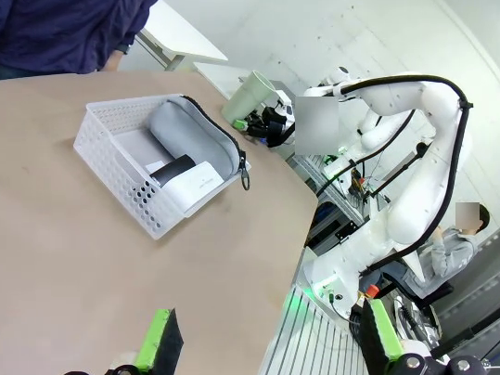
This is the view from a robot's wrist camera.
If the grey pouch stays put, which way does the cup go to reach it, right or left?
left
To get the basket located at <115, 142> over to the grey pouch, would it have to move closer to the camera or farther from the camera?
farther
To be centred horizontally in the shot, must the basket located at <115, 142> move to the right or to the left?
right
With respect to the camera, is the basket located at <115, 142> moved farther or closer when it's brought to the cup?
farther
